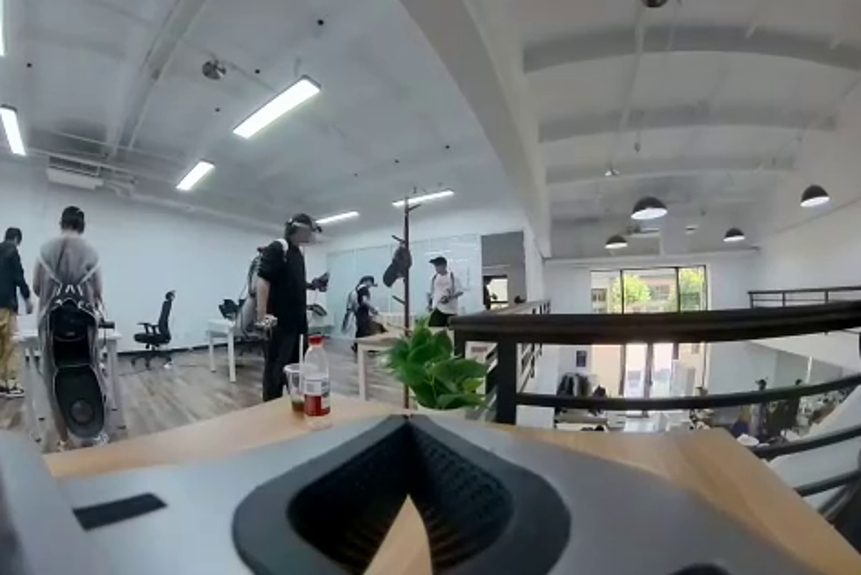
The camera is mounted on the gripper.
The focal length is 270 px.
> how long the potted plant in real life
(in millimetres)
204
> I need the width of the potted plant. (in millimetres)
117
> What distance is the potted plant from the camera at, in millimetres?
508
